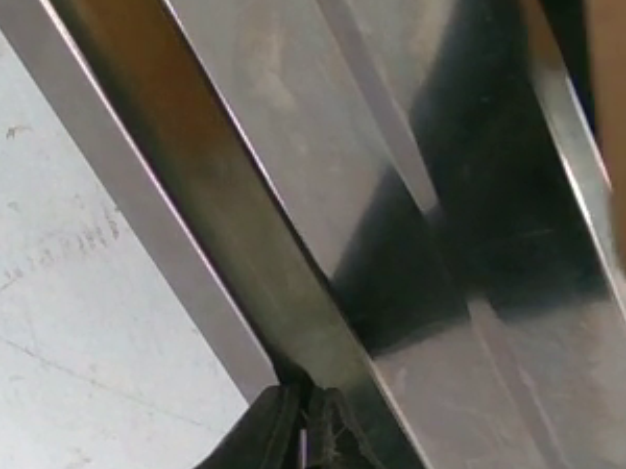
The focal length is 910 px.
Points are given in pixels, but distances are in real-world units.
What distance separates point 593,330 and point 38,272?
0.101m

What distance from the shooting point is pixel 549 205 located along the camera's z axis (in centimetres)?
12.2

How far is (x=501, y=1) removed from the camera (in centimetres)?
10.9

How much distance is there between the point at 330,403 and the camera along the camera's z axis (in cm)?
13.4

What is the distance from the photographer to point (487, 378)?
14.3 centimetres

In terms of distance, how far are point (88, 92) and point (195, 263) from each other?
0.104 feet

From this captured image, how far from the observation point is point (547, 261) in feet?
0.418

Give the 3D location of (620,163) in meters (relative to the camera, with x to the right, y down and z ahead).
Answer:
(0.026, -0.006, 0.077)

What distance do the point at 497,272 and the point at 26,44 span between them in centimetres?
7.7

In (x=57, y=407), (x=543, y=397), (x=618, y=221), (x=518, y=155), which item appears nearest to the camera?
(x=618, y=221)

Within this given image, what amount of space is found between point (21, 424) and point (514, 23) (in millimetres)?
145

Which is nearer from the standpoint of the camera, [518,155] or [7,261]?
[518,155]

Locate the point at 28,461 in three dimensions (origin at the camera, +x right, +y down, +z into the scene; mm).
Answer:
(-67, 54, 210)

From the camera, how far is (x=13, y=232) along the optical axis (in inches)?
6.56

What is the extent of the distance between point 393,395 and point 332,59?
0.196ft

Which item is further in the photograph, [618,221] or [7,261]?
[7,261]

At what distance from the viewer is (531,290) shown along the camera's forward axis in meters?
0.131

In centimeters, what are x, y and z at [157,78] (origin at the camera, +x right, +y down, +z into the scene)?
(-2.2, -2.2, 13.2)

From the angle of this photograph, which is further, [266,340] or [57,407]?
[57,407]

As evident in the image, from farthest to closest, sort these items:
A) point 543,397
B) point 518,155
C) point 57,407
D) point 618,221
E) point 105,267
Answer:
point 57,407 > point 105,267 > point 543,397 > point 518,155 > point 618,221

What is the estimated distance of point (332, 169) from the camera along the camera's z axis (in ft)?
0.432

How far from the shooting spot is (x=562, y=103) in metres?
0.114
